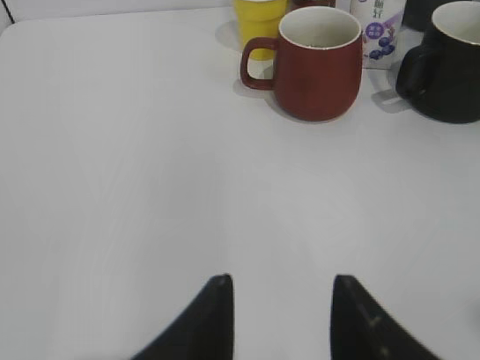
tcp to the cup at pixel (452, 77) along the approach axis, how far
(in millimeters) 307
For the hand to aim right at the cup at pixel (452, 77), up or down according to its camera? up
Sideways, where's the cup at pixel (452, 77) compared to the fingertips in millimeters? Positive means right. +160
